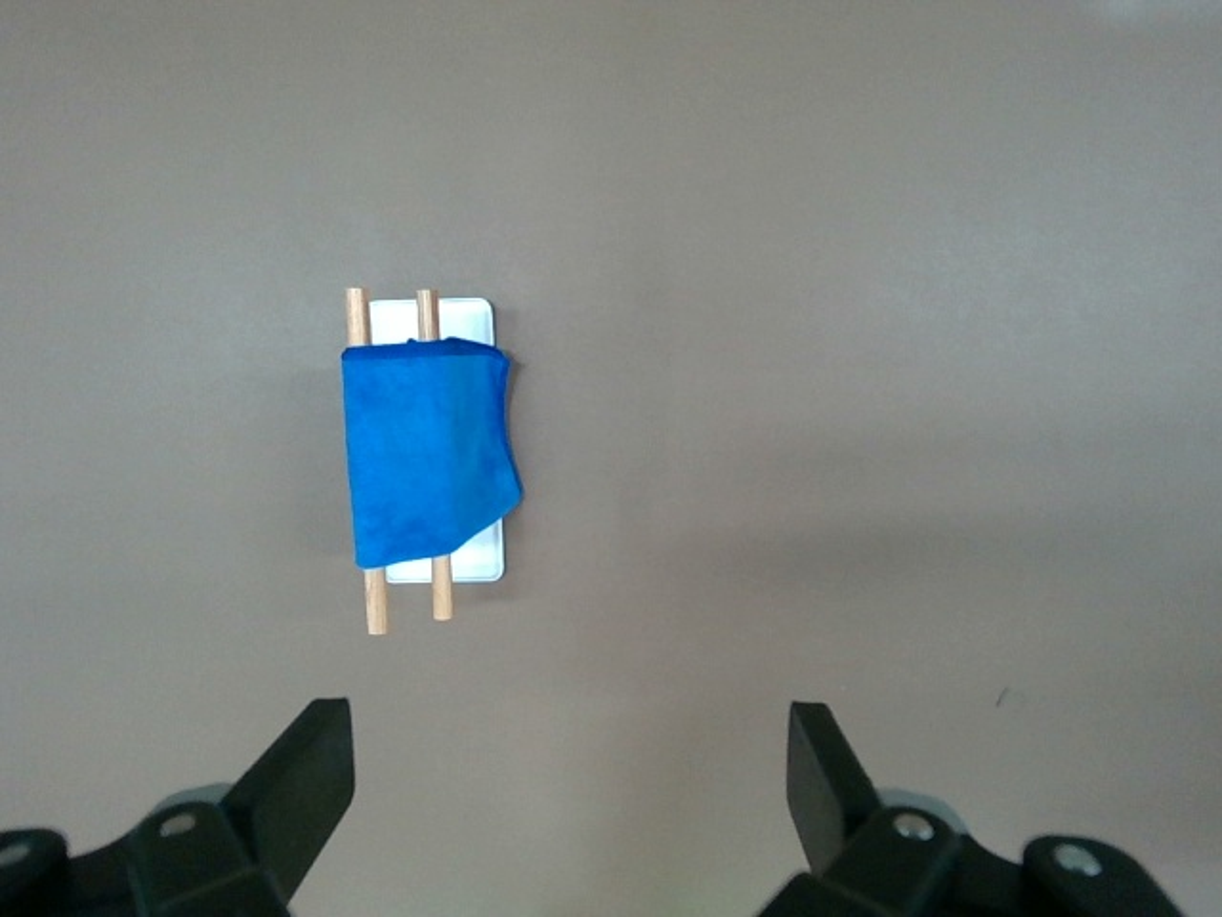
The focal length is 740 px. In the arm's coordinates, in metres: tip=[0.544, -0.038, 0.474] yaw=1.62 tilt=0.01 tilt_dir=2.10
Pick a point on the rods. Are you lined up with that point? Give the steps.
Rods: pixel (356, 312)
Where the gripper would land: (603, 491)
Error right in the picture ~ -0.158 m
Error up in the picture ~ 0.140 m
Picture right, in the arm's axes = (cos(yaw), sin(yaw)) = (cos(1.62), sin(1.62)) = (-0.049, 0.999)
Picture up, in the arm's axes = (-sin(yaw), cos(yaw)) = (-0.999, -0.049)
Move = error right * picture right + error up * picture up = -0.158 * (-0.049, 0.999) + 0.140 * (-0.999, -0.049) = (-0.132, -0.165) m
Target = tip + move = (0.544, -0.038) + (-0.132, -0.165) = (0.412, -0.203) m
Length of the move = sqrt((-0.132)**2 + (-0.165)**2) = 0.211 m
Lined up (within 0.02 m)? 0.211 >= 0.02, so no
